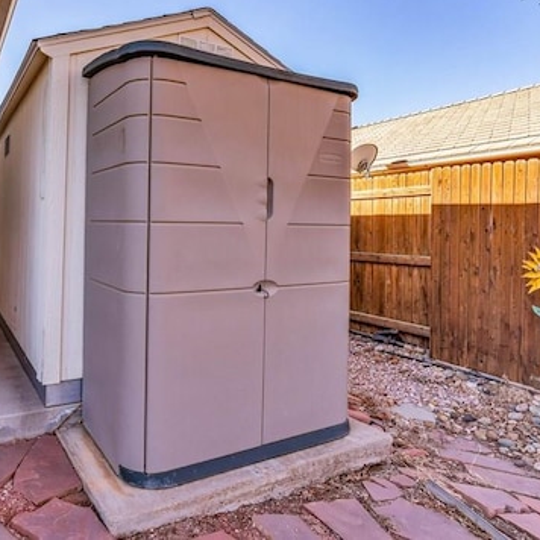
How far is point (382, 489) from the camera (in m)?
2.957
